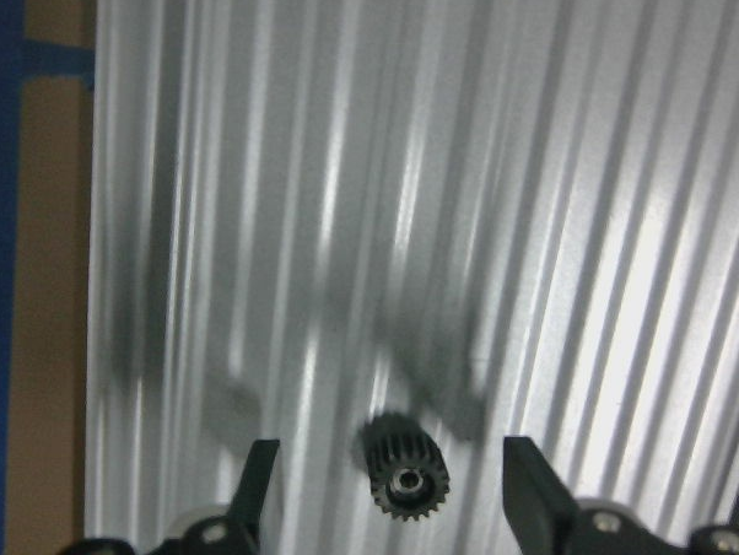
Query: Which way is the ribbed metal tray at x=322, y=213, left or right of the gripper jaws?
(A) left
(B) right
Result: (A) left
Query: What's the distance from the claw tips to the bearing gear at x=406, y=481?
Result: 6 millimetres
